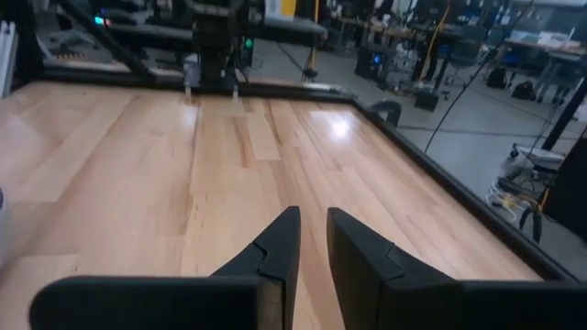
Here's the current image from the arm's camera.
Prompt: camera to the spot at x=311, y=274 distance pls
A rough figure will do. Spell it out.
Response: Twelve inches

Prompt: Estimate the camera's range to the spot at x=207, y=257. A rough figure will do. Spell it out.
Response: Eleven inches

Prompt: whether the spot at x=470, y=125 is farther from the viewer than the spot at x=414, y=201
Response: Yep

